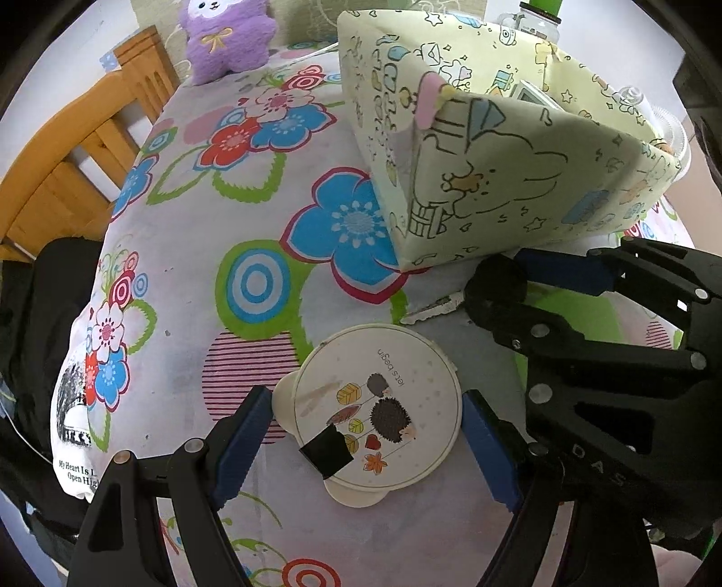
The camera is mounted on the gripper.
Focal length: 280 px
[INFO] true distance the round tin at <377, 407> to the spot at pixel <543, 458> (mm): 71
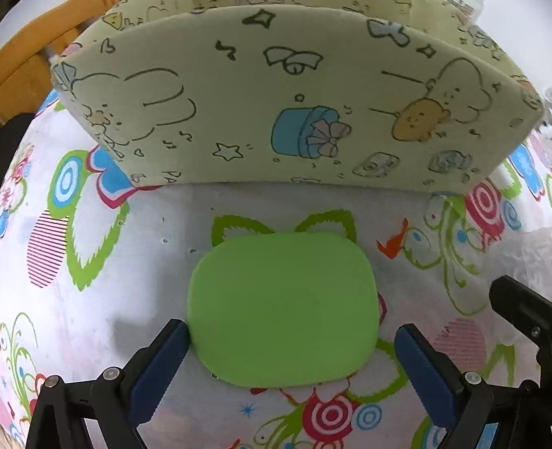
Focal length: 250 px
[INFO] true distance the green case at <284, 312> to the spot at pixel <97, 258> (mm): 117
